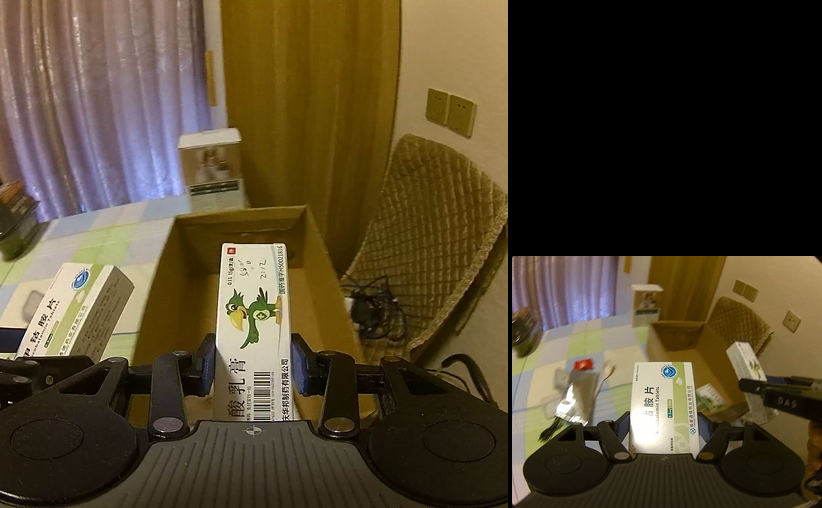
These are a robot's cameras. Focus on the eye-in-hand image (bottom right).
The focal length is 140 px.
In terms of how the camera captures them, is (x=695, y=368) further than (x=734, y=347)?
Yes

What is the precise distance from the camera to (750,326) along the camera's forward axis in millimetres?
658

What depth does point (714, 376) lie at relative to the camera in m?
0.506

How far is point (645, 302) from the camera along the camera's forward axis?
55.9 cm

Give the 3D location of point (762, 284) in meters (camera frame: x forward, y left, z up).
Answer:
(0.537, -0.540, 0.527)

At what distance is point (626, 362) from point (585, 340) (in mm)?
229

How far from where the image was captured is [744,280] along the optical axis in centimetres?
62.4

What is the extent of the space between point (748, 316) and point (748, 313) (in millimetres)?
20

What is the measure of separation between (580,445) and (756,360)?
0.788 ft

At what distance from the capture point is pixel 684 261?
59.7cm

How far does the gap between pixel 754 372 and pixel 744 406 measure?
0.159m

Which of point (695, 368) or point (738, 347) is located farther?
point (695, 368)

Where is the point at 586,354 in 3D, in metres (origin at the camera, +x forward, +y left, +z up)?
(0.468, 0.286, 0.091)

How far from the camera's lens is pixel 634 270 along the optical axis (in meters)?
0.729

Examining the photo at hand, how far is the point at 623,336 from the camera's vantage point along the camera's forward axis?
570 mm

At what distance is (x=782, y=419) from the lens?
0.650 m

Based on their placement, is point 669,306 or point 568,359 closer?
point 568,359

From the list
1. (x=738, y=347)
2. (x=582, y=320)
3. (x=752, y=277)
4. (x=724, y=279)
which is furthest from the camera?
(x=582, y=320)

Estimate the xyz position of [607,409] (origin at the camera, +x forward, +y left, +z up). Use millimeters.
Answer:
(354, 150, -77)

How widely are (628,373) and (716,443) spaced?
40.6cm

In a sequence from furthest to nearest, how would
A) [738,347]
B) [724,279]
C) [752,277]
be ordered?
[724,279]
[752,277]
[738,347]

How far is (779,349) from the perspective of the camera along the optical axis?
1.949ft

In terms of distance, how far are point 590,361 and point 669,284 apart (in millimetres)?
603
